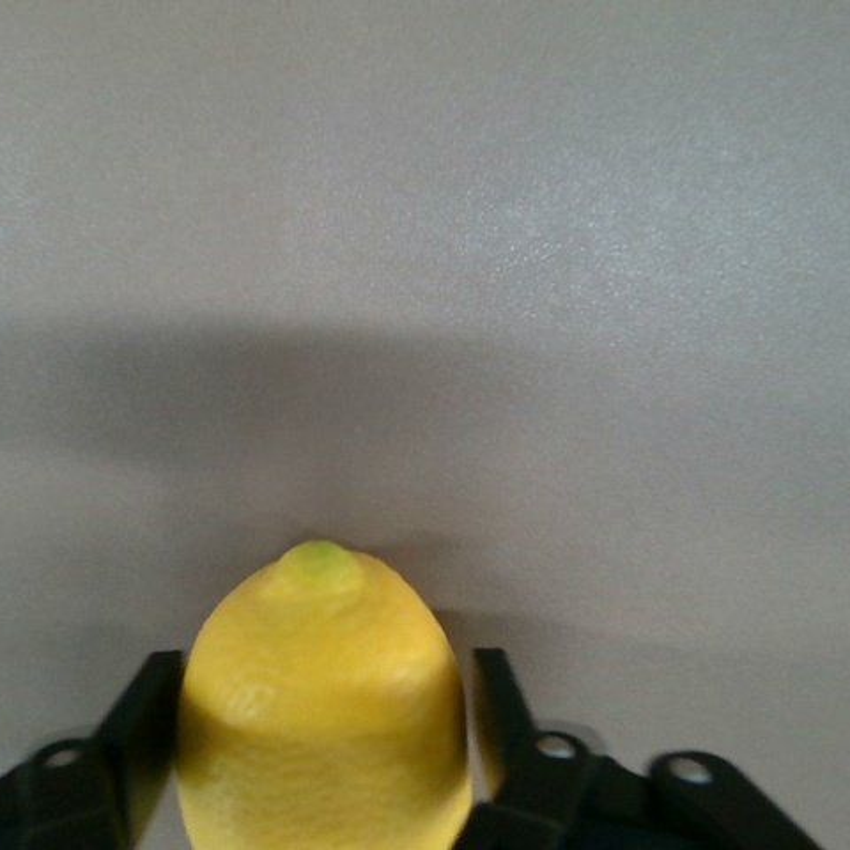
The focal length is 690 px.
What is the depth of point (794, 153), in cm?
14.9
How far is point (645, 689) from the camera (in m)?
0.172
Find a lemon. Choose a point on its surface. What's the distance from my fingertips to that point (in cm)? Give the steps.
Where the fingertips would meet: pixel (327, 677), depth ≈ 16.4 cm
Lemon: pixel (323, 725), depth ≈ 12.5 cm
Ahead = object depth − fingertip depth = 12.5 − 16.4 = -3.9 cm
Right of the fingertips ≈ 0.2 cm
Down from the fingertips ≈ -0.5 cm
Total distance = √(ahead² + right² + down²) = √((-3.9)² + 0.2² + (-0.5)²) = 3.9 cm
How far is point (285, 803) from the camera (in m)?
0.123
